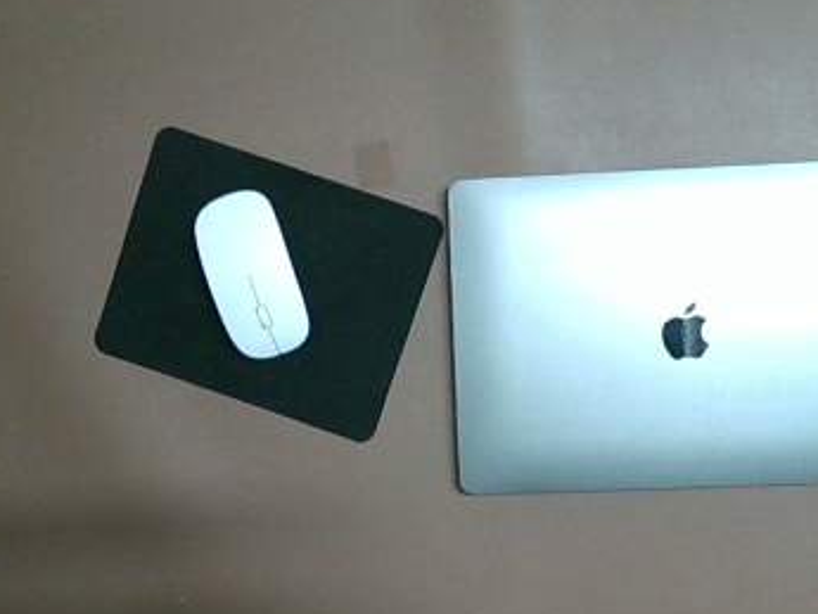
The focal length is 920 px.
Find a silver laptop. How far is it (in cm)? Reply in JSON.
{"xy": [681, 328], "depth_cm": 60.7}
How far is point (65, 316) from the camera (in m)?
0.644
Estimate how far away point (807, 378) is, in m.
0.605
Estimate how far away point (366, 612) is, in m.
0.652
